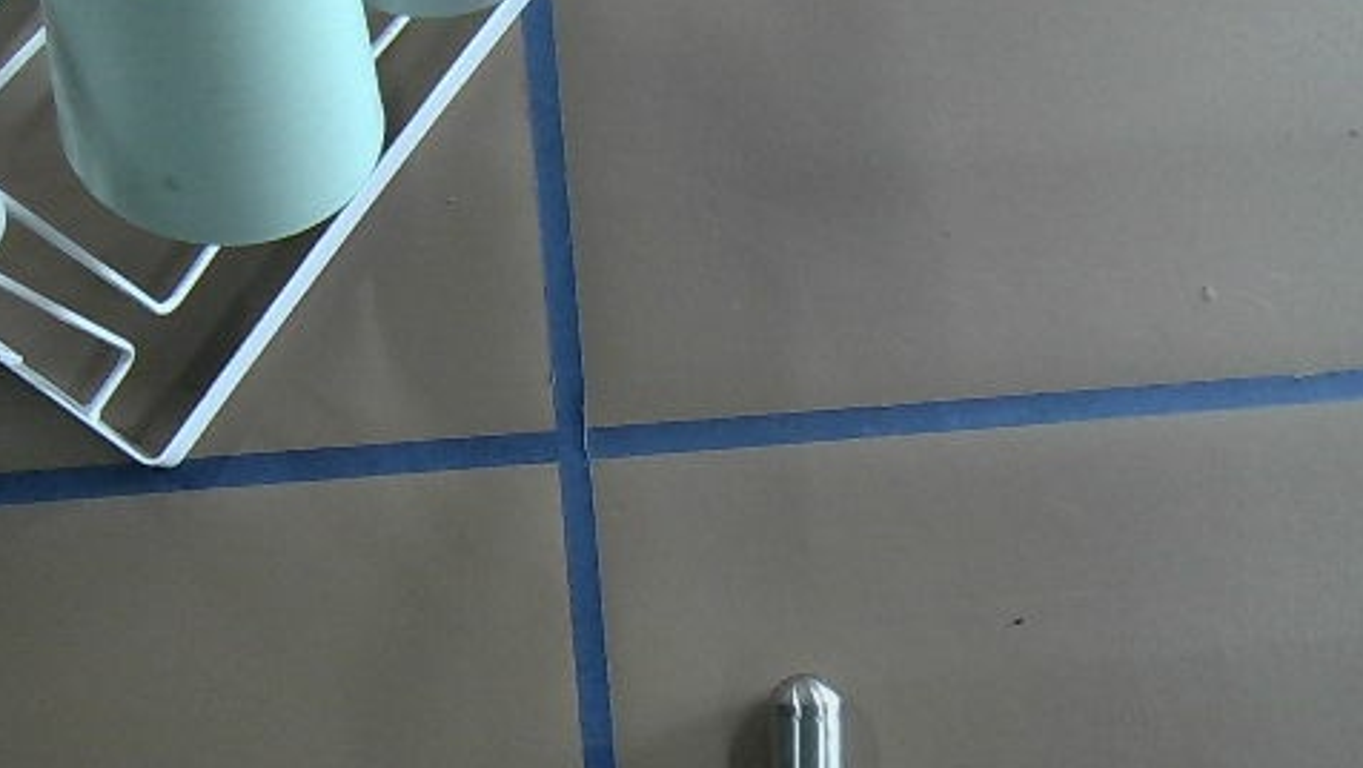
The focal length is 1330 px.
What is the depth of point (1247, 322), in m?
0.426
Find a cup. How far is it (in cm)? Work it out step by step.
Pixel: (210, 44)
Opposite edges: (54, 71), (366, 29)
Size in the image = sqrt((366 - 54)**2 + (71 - 29)**2) = 315 px
True size ~ 6.7 cm
Distance from the camera = focal length * true size / size in the image = 1330 * 6.7 / 315 = 28.3 cm
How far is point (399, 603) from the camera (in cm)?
40.9
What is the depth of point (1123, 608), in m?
0.424
